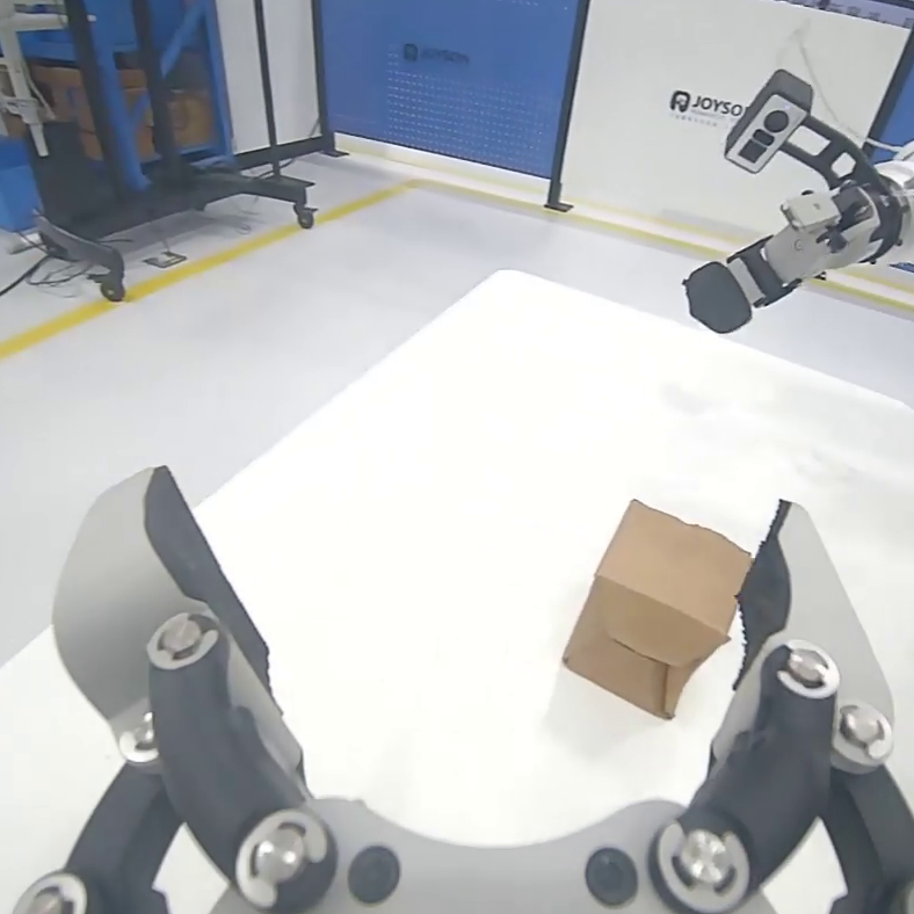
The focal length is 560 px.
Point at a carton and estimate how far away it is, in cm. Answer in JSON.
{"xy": [659, 603], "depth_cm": 28.9}
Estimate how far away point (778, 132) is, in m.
0.411
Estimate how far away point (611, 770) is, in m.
0.309
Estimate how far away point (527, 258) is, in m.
2.499
